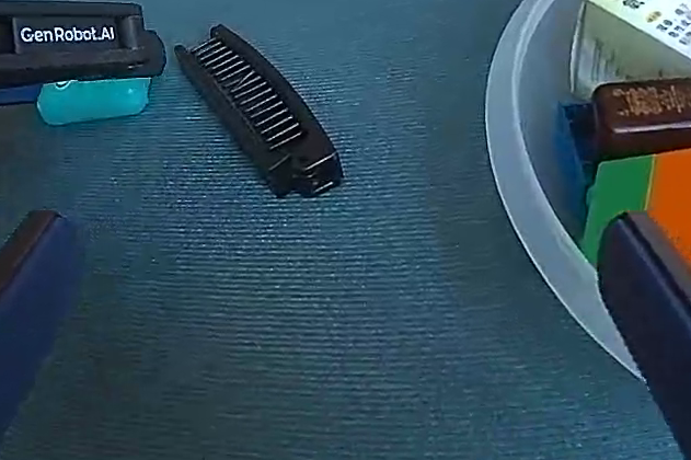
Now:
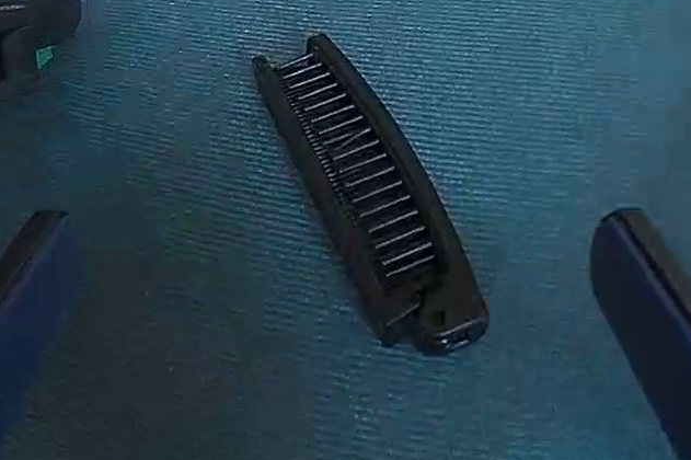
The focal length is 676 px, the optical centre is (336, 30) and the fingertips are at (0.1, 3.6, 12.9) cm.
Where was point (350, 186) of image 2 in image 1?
[244, 105]
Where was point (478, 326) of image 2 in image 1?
[332, 163]
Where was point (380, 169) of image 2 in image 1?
[262, 90]
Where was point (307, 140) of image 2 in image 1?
[215, 89]
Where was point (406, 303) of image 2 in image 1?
[281, 155]
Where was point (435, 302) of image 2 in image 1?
[300, 151]
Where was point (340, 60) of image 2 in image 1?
[233, 37]
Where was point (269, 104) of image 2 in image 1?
[197, 85]
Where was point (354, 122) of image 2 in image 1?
[244, 69]
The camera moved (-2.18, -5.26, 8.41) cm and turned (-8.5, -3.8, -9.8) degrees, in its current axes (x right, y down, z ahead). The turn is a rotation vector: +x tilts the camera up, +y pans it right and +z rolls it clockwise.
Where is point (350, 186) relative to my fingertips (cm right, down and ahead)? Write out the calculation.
Match in image 1: (244, 105)
Lens distortion: small
Corrected for the turn = (244, 105) rotated by (8.5, 3.8, 9.8) degrees = (287, -8)
Disparity in y = -8 - 186 = -194 px
Pixels from centre = -8 - 30 = -38 px
Depth = (focal length * move down - pixels from centre * move ahead) / disparity = (676 * (-5.26) - (-38) * 8.41) / (-194) = (-3555.76 - (-319.58)) / (-194) = -3236.18 / (-194) = 16.7 cm
Right of the camera = (x - centre x) * depth / focal length = (350 - 336) * 16.7 / 676 = 0.3 cm
Down from the camera = (y - centre y) * depth / focal length = (186 - 30) * 16.7 / 676 = 3.9 cm
From the fingertips = (right, down, depth) - fingertips = (0.3, 3.9, 16.7) - (0.1, 3.6, 12.9) = (0.2, 0.3, 3.8) cm
Is that point where the fingertips would close? no
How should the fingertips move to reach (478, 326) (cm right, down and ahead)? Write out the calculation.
Match in image 1: (332, 163)
Lens distortion: too large to triangulate
Depth: about 13.6 cm
Right of the camera: about 3.1 cm
Down from the camera: about 6.5 cm
From the fingertips = (right, down, depth) - fingertips = (3.1, 6.5, 13.6) - (0.1, 3.6, 12.9) = (3.0, 2.9, 0.7) cm
Is that point where the fingertips would close? no
